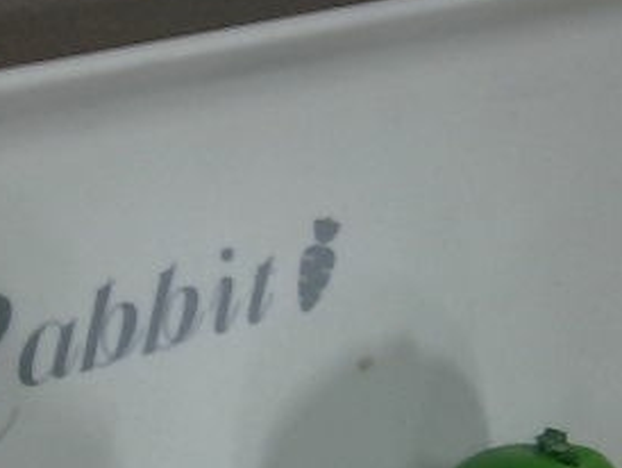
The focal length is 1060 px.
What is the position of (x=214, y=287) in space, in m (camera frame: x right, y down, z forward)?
(-0.017, 0.009, 0.184)

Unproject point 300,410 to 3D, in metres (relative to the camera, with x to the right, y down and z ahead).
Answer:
(-0.002, 0.033, 0.199)

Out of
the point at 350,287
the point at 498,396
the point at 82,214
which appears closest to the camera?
the point at 82,214

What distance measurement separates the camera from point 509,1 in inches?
7.52

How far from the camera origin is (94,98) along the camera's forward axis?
0.164 meters

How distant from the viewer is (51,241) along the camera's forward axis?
0.549 feet

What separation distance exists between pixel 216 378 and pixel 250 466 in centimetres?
2.0

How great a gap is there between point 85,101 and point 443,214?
0.248 ft

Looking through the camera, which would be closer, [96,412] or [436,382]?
[96,412]

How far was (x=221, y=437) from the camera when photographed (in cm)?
19.1

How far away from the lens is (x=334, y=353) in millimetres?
200

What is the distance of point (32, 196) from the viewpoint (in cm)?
16.4

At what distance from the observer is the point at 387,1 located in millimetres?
176

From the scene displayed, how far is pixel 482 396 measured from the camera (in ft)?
0.722

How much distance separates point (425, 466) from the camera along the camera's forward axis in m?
0.216

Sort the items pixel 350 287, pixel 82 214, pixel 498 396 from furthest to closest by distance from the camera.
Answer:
pixel 498 396 > pixel 350 287 > pixel 82 214

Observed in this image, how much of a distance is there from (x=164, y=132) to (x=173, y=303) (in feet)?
0.097

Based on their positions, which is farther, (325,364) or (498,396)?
(498,396)

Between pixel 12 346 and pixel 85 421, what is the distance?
1.9cm

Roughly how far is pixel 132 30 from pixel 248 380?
0.066 meters

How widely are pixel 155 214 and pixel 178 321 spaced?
0.020 metres

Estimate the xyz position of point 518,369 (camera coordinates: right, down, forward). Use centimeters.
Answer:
(4.2, 2.8, 22.3)

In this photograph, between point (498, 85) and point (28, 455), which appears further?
point (498, 85)
